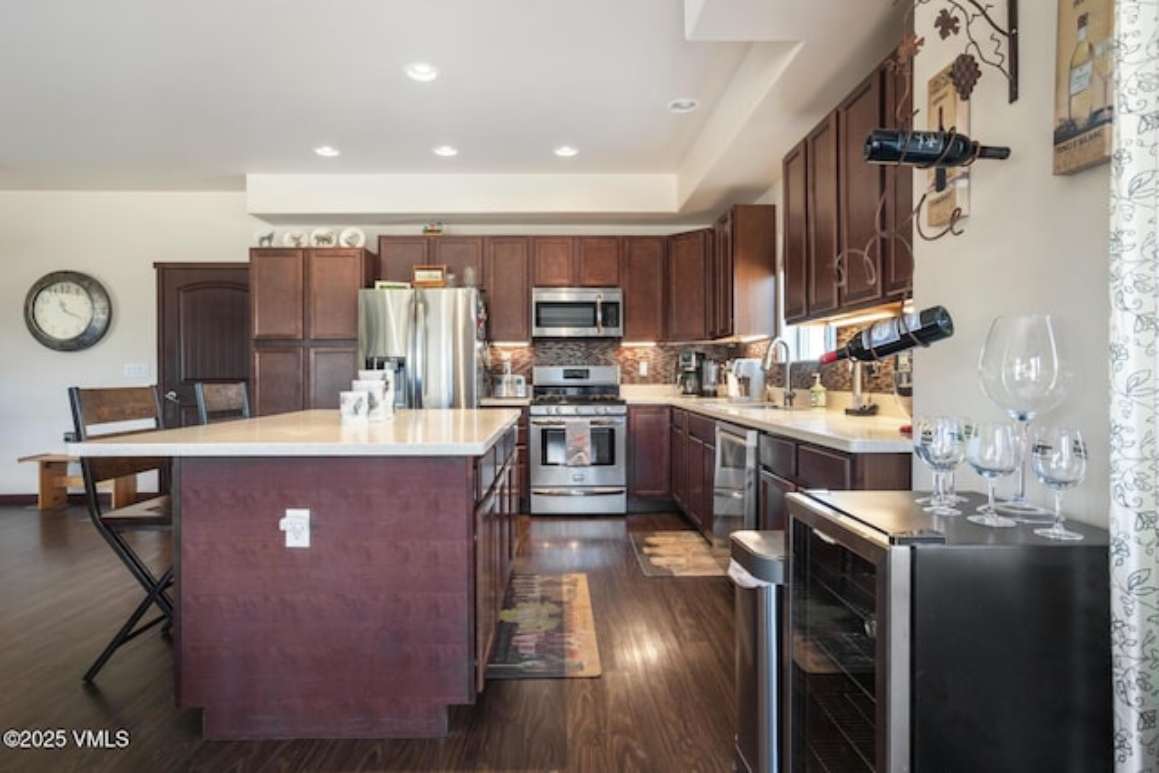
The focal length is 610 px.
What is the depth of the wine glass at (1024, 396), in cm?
115.6
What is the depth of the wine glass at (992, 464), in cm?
111.8
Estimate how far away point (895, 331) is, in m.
1.40
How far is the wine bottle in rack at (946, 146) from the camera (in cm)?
130.4
